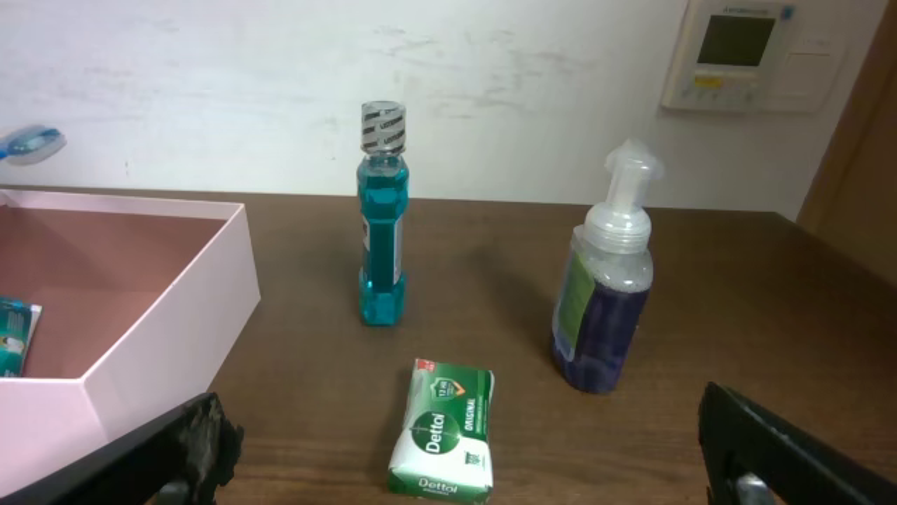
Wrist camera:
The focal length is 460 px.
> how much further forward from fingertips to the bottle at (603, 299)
approximately 18.7 cm
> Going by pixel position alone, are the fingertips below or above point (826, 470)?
above
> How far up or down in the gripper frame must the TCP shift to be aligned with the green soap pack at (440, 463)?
down by 13.3 cm
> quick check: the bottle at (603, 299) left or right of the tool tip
right
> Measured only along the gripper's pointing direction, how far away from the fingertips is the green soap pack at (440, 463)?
approximately 10.2 cm
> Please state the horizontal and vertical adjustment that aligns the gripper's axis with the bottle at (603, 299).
right by 10.3 cm, down by 8.2 cm
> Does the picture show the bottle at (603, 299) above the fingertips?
yes
